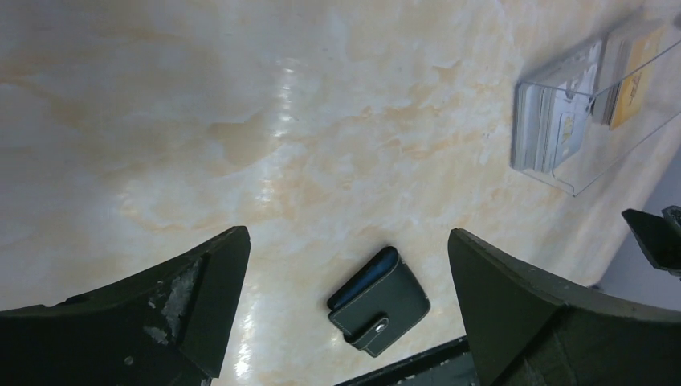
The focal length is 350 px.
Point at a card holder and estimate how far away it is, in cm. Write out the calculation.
Pixel: (379, 305)
Endpoints: (343, 332), (413, 274)
Span in the image = √((413 - 343)² + (332 - 274)²) = 91 px
Real span ≈ 7.7 cm
Depth = focal length · real span / span in the image = 350 · 7.7 / 91 = 29.6 cm
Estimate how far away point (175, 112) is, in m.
0.163
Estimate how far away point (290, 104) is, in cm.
19.2
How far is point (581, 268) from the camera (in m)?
0.616
